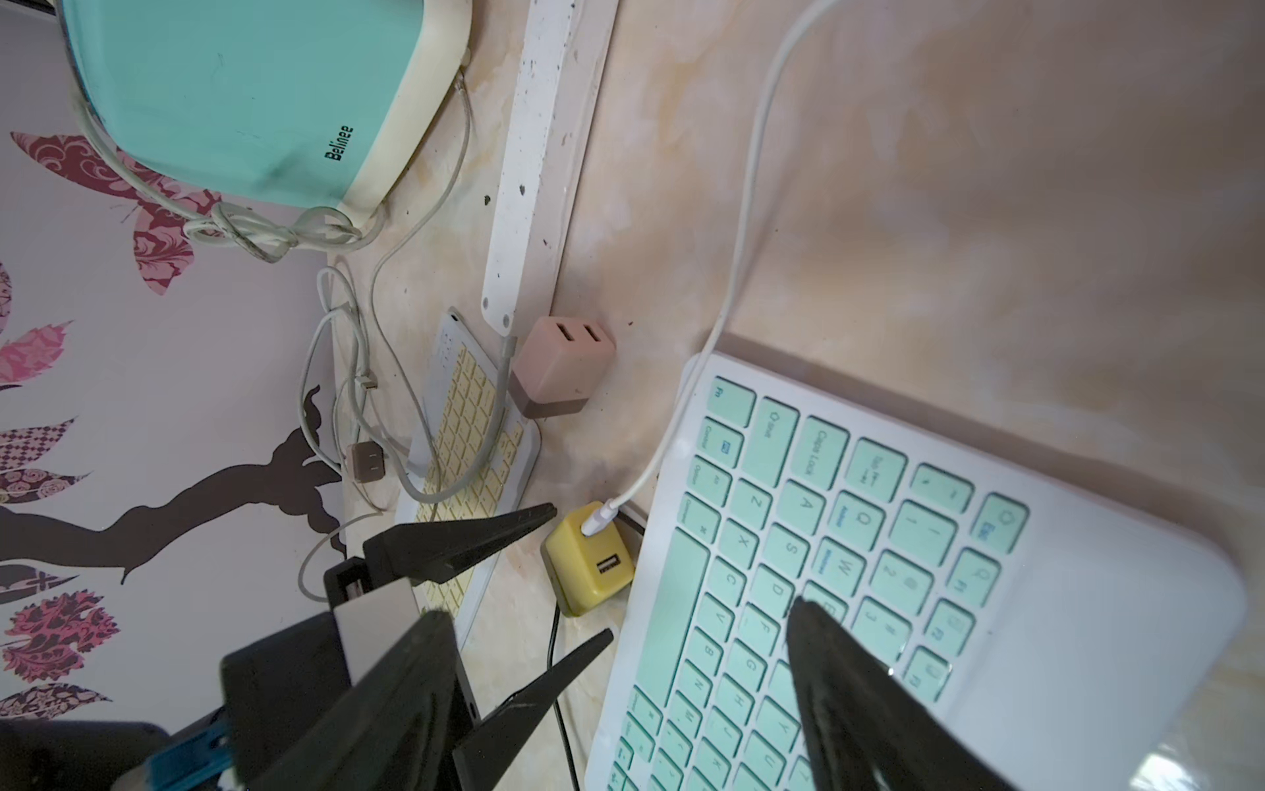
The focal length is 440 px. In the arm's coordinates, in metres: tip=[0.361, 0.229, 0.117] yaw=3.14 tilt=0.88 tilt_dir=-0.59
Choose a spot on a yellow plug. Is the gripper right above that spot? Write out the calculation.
Yellow plug: at (586, 561)
Going straight down, the gripper lands at: (803, 526)
Gap right in the picture ≈ -0.096 m
Gap up in the picture ≈ -0.034 m
Picture right, in the arm's axes = (cos(yaw), sin(yaw)) = (cos(3.14), sin(3.14)) = (-1.000, 0.002)
Picture up, in the arm's axes = (-sin(yaw), cos(yaw)) = (-0.002, -1.000)
Move = gap right × picture right + gap up × picture up = -0.096 × (-1.000, 0.002) + (-0.034) × (-0.002, -1.000) = (0.096, 0.034) m
New position = tip + move = (0.361, 0.229) + (0.096, 0.034) = (0.457, 0.263) m
Distance to move = √(0.096² + 0.034²) = 0.102 m
Lined up (within 0.02 m)? 0.102 ≥ 0.02, so no
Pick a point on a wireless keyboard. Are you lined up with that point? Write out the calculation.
Wireless keyboard: at (1051, 614)
Going straight down, the gripper lands at: (803, 526)
Gap right in the picture ≈ 0.065 m
Gap up in the picture ≈ -0.007 m
Picture right, in the arm's axes = (cos(yaw), sin(yaw)) = (cos(3.14), sin(3.14)) = (-1.000, 0.002)
Picture up, in the arm's axes = (-sin(yaw), cos(yaw)) = (-0.002, -1.000)
Move = gap right × picture right + gap up × picture up = 0.065 × (-1.000, 0.002) + (-0.007) × (-0.002, -1.000) = (-0.065, 0.007) m
New position = tip + move = (0.361, 0.229) + (-0.065, 0.007) = (0.296, 0.236) m
Distance to move = √((-0.065)² + 0.007²) = 0.065 m
Lined up (within 0.02 m)? 0.065 ≥ 0.02, so no
